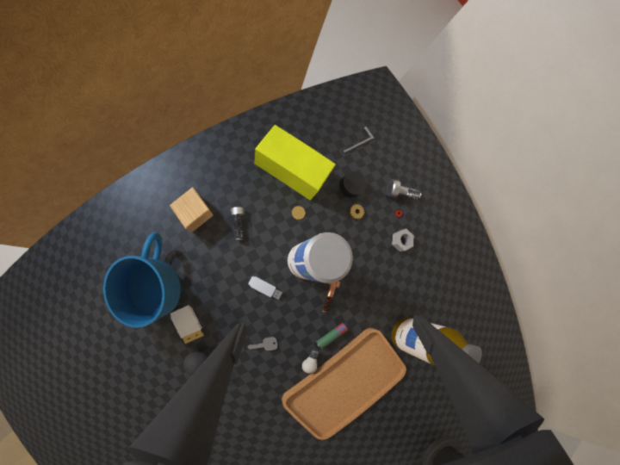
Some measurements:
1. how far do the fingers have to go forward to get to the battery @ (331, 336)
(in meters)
approximately 0.187 meters
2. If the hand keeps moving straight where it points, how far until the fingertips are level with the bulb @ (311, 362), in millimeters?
approximately 159 millimeters
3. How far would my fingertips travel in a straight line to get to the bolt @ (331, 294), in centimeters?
approximately 23.4 centimeters
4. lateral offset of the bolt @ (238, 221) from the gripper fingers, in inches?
left 4.6 inches
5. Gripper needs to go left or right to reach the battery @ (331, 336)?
right
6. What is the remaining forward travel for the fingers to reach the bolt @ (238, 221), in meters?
approximately 0.228 meters
